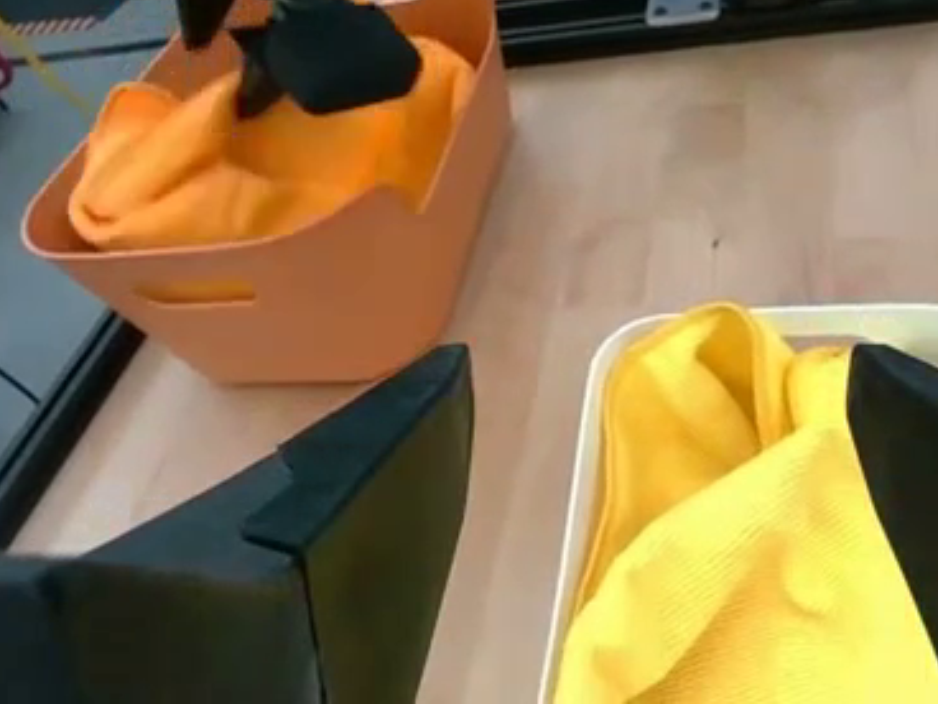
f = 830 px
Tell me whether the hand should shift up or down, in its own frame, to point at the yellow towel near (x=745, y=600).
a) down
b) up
a
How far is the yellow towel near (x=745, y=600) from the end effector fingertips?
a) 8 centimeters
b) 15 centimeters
b
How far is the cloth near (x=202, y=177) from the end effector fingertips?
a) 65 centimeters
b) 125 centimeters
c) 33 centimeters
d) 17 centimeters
c
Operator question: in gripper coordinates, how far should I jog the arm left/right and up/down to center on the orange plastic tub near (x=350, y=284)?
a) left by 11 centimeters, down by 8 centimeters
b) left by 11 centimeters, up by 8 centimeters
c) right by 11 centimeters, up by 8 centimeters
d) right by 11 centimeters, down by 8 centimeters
a
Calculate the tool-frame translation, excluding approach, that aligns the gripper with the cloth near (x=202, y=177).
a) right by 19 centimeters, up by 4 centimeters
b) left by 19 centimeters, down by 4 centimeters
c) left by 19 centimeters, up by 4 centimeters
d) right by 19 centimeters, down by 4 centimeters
b
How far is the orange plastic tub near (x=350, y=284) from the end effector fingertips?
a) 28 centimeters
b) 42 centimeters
a
